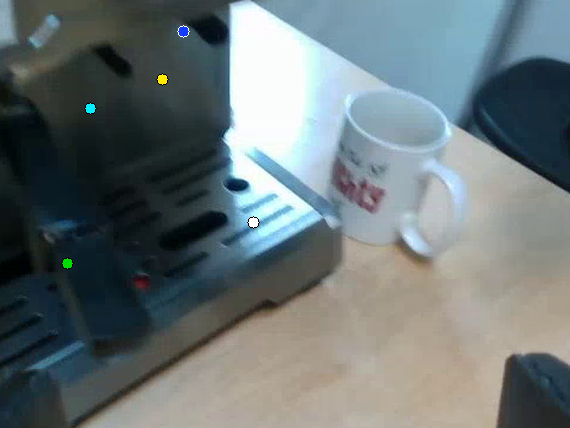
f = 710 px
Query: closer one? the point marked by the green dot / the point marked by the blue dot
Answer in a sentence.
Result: Between the point marked by the green dot and the point marked by the blue dot, the lens is nearest to the point marked by the green dot.
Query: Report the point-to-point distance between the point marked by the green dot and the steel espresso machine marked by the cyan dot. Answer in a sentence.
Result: The actual distance between the point marked by the green dot and the steel espresso machine marked by the cyan dot is close to 22.8 centimeters.
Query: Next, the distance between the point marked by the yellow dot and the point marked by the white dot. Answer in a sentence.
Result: The segment joining the point marked by the yellow dot and the point marked by the white dot has a length of 11.2 centimeters.
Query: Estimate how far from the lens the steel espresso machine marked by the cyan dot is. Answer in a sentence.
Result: The photo places the steel espresso machine marked by the cyan dot at a depth of 44.7 centimeters.
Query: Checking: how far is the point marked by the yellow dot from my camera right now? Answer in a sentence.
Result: The distance between the lens and the point marked by the yellow dot is 47.9 centimeters.
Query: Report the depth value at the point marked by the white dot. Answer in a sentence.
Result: Relative to the camera, the point marked by the white dot sits at a depth of 48.1 centimeters.
